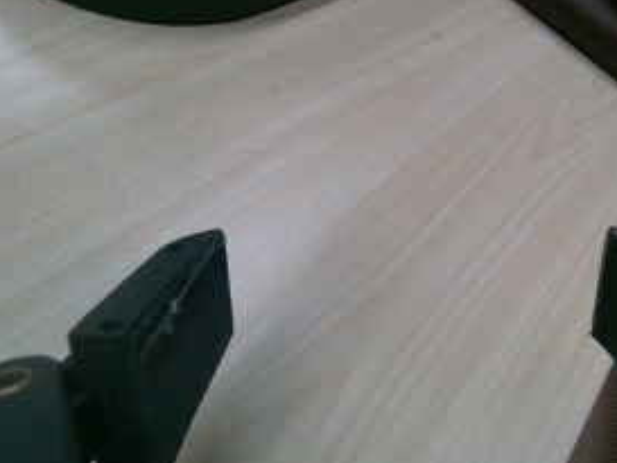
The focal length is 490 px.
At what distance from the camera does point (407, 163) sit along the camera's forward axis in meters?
0.193

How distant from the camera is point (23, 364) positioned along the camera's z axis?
0.069 meters

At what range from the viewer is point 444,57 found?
23.7cm

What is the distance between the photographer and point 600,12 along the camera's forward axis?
25.8 cm

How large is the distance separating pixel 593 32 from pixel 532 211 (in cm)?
14.4

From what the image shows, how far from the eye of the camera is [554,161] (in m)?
0.216

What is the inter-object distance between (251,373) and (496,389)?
0.078m

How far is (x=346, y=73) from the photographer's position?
212 millimetres

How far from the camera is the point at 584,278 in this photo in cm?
18.4

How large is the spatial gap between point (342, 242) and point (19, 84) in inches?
4.64

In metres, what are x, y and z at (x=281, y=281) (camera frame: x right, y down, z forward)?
(-0.008, 0.015, 0.155)

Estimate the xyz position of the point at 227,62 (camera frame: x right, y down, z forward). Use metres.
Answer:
(-0.032, -0.067, 0.198)

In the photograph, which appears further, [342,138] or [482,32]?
[482,32]

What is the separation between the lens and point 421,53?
23.3cm

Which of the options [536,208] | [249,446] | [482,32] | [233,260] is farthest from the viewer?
[482,32]

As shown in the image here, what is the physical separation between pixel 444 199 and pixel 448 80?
74 mm

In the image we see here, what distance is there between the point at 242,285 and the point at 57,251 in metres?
0.052

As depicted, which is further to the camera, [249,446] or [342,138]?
[342,138]

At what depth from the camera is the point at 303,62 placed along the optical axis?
0.209 metres

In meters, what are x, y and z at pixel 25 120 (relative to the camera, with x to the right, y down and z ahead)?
(-0.088, -0.035, 0.163)

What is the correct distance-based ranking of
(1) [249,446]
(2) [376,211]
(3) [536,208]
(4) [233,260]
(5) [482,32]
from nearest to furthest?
(1) [249,446], (4) [233,260], (2) [376,211], (3) [536,208], (5) [482,32]

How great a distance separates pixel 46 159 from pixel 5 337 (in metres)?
0.056

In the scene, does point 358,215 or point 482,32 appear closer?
point 358,215
